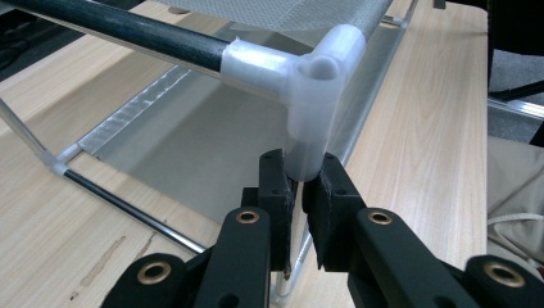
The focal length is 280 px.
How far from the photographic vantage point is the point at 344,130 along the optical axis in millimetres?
321

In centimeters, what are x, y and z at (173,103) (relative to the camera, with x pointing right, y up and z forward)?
(-12.4, 6.4, 35.1)

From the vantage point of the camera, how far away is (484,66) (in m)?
0.402

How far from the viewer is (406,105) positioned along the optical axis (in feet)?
1.145

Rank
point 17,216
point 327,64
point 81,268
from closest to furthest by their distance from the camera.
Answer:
point 327,64
point 81,268
point 17,216

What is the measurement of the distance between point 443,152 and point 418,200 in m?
0.076

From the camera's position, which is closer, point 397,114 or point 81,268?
point 81,268

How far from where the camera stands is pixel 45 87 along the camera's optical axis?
1.230ft

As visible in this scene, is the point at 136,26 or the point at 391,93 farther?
the point at 391,93

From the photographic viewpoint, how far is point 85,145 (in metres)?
0.308

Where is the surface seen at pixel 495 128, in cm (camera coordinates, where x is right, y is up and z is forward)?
(94.8, 10.7, 117.0)

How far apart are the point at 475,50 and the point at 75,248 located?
0.573m

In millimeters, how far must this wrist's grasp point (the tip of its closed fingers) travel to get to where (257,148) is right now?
195

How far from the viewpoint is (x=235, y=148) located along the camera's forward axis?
0.306 meters

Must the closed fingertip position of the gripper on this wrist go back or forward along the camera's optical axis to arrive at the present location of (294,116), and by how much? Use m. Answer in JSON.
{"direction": "back", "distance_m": 0.039}

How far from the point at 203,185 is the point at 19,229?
166mm

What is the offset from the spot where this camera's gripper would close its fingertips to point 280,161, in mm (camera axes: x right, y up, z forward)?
(-7, 5, -16)

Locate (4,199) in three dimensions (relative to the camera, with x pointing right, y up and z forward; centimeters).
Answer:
(-26.0, -4.4, 26.9)

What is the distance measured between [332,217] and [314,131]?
0.080ft

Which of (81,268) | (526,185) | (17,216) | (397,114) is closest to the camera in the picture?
(81,268)

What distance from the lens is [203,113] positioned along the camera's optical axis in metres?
0.339

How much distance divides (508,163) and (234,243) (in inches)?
19.08

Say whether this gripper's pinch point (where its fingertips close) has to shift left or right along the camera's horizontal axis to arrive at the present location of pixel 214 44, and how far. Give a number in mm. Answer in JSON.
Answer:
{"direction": "left", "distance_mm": 25}

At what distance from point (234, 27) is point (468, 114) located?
1.181 feet

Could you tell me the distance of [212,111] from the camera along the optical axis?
1.122 ft

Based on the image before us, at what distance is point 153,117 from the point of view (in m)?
0.335

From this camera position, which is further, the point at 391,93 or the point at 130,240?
the point at 391,93
